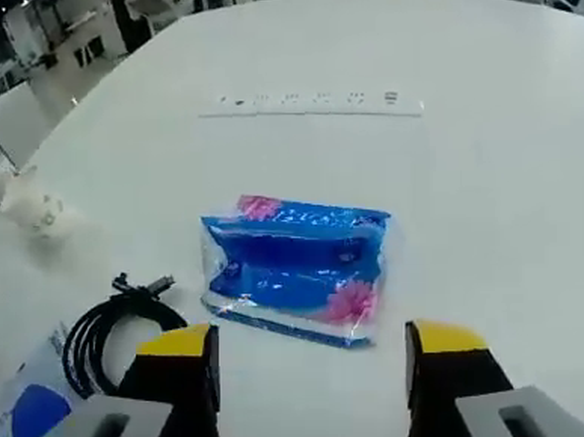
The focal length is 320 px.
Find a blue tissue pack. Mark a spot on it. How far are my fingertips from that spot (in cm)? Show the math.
Where the fingertips would meet: at (335, 323), depth ≈ 12.8 cm
Blue tissue pack: at (298, 268), depth ≈ 20.7 cm
Forward = object depth - fingertip depth = 20.7 - 12.8 = 7.9 cm
Right of the fingertips ≈ -1.9 cm
Down from the fingertips ≈ -0.5 cm
Total distance = √(forward² + right² + down²) = √(7.9² + (-1.9)² + (-0.5)²) = 8.1 cm
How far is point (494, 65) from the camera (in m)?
0.384
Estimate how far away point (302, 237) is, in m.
0.196
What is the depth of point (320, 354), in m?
0.188
